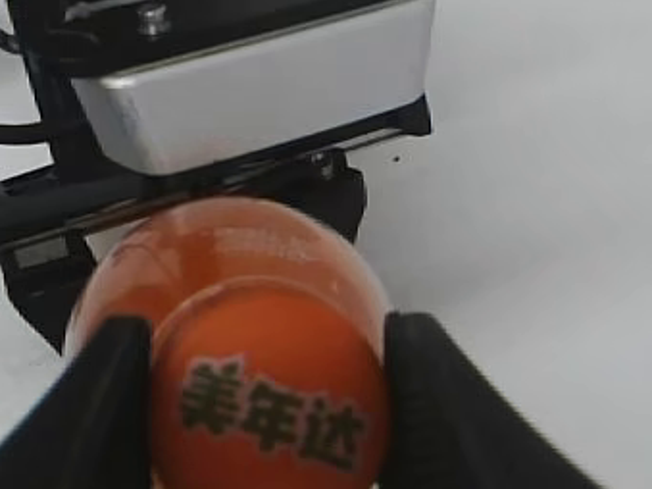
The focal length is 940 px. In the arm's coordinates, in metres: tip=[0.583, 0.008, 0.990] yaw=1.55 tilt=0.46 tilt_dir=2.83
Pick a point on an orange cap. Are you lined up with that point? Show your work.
Orange cap: at (266, 422)
Going straight down, the gripper lands at: (272, 395)
Offset right in the image ≈ -0.003 m
Offset up in the image ≈ 0.000 m
Image right, in the arm's axes = (cos(yaw), sin(yaw)) = (cos(1.55), sin(1.55)) = (0.021, 1.000)
Image up, in the arm's axes = (-sin(yaw), cos(yaw)) = (-1.000, 0.021)
Move = offset right × image right + offset up × image up = -0.003 × (0.021, 1.000) + 0.000 × (-1.000, 0.021) = (0.000, -0.003) m
Target = tip + move = (0.583, 0.008) + (0.000, -0.003) = (0.583, 0.005) m
Distance to move = √(0.000² + (-0.003)²) = 0.003 m
Lined up (within 0.02 m)? 0.003 < 0.02, so yes
